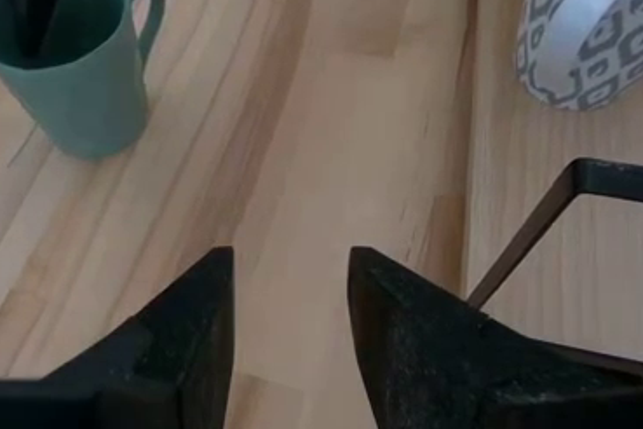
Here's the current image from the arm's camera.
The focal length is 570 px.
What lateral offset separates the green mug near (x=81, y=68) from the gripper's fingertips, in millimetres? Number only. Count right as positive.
-101
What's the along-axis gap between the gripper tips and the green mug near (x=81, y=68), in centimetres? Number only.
20.6
